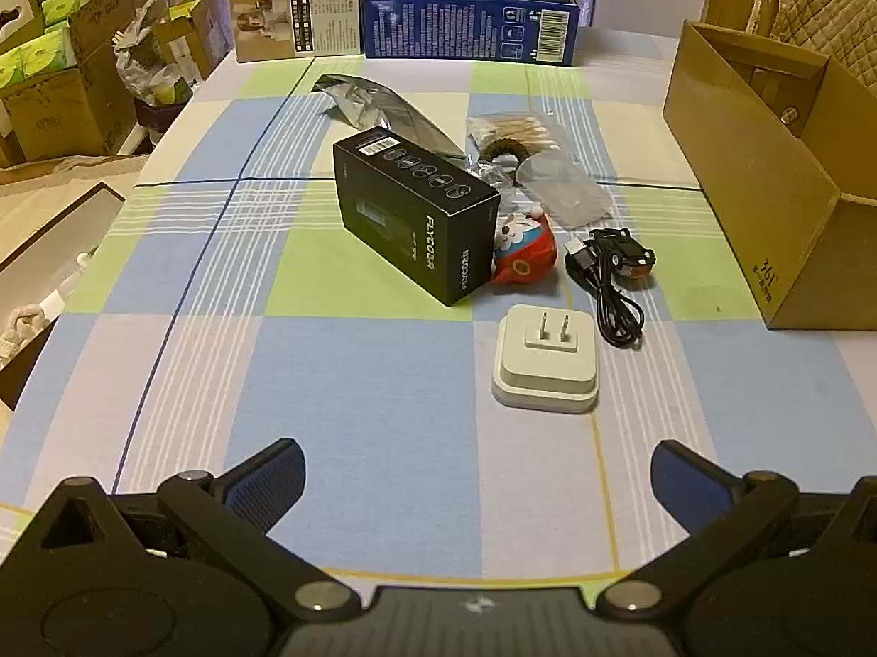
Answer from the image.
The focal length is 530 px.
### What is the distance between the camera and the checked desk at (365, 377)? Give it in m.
0.330 m

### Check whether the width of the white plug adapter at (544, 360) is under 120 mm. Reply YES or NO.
YES

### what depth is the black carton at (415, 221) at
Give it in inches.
13.5 in

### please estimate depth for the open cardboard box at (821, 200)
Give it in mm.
295 mm

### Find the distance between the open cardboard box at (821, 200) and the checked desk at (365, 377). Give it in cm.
32.3 cm

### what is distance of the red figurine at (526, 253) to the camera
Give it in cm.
35.9 cm

